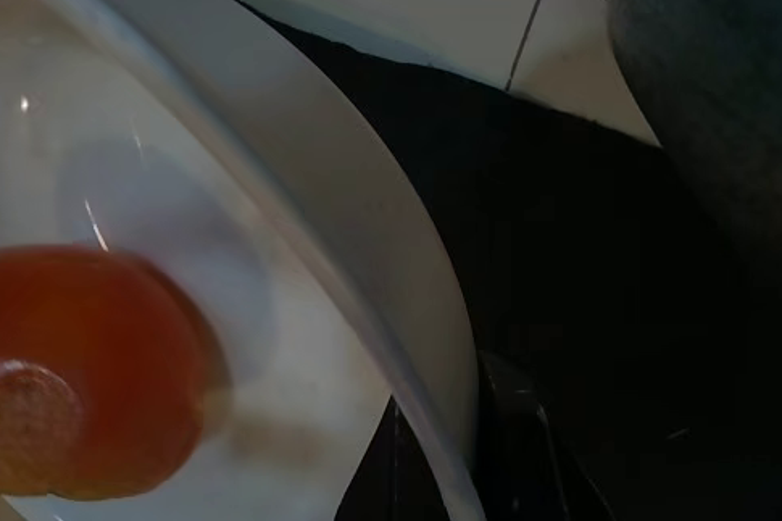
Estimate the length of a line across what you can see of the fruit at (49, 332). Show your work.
Real size ≈ 4.6 cm
Endpoints: (49, 245), (49, 492)
Apparent size = 492 - 245 = 247 px
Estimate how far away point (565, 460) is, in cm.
7.3
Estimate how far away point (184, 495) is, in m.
0.161
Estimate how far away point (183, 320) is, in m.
0.133
